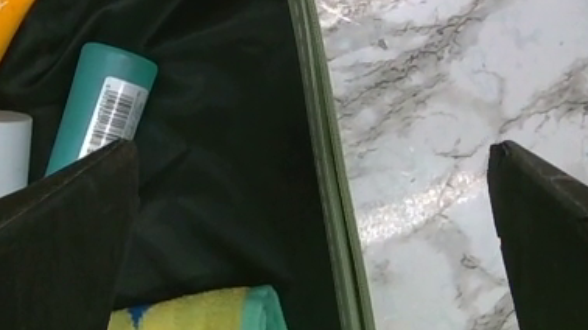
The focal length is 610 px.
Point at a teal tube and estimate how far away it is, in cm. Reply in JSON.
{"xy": [112, 78], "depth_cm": 28.6}
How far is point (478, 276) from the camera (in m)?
0.394
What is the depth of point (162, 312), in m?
0.286
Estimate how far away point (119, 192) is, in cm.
13.5
